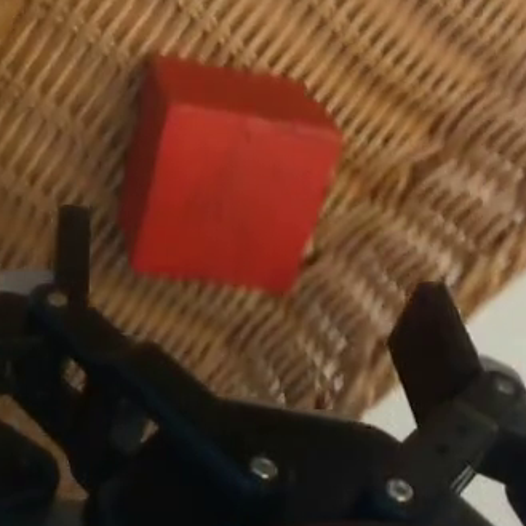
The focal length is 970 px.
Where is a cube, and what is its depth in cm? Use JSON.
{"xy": [227, 175], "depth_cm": 26.7}
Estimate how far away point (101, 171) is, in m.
0.317
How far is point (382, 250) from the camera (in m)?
0.325
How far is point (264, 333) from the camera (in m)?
0.349
